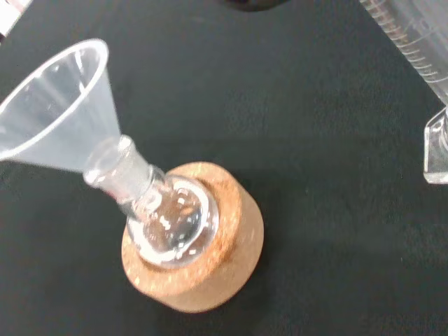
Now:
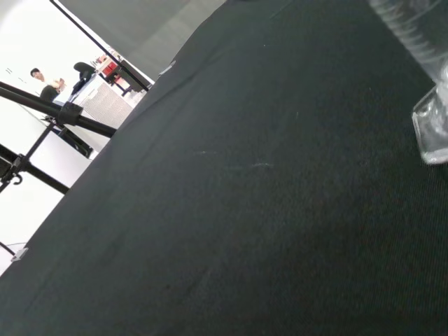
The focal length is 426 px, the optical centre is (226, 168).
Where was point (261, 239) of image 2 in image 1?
[276, 97]
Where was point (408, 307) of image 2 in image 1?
[372, 135]
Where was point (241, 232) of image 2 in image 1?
[258, 91]
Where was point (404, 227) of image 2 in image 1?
[373, 97]
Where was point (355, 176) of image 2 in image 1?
[343, 65]
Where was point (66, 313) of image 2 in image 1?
hidden
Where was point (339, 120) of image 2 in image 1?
[330, 21]
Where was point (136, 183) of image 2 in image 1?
[125, 35]
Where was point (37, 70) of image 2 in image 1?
out of view
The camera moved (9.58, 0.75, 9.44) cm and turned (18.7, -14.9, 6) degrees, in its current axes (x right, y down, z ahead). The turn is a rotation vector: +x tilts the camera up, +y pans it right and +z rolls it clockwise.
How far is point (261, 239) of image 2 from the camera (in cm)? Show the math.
Same point in image 1: (276, 97)
Lens distortion: small
Without the rotation = (276, 97) rotated by (-18.7, 14.9, -6) degrees = (394, 226)
Shift in x = 394 - 261 = 133 px
Pixels from centre = 394 - 226 = 168 px
Depth = (focal length · move right - pixels from centre · move ahead) / shift = (426 · 9.58 - 168 · 9.44) / 133 = (4081.08 - 1585.92) / 133 = 2495.16 / 133 = 18.8 cm
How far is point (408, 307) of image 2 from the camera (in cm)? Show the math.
Same point in image 1: (372, 135)
Lens distortion: small
Without the rotation = (372, 135) rotated by (-18.7, 14.9, -6) degrees = (520, 258)
Shift in x = 520 - 408 = 112 px
Pixels from centre = 520 - 226 = 294 px
Depth = (focal length · move right - pixels from centre · move ahead) / shift = (426 · 9.58 - 294 · 9.44) / 112 = (4081.08 - 2775.36) / 112 = 1305.72 / 112 = 11.7 cm
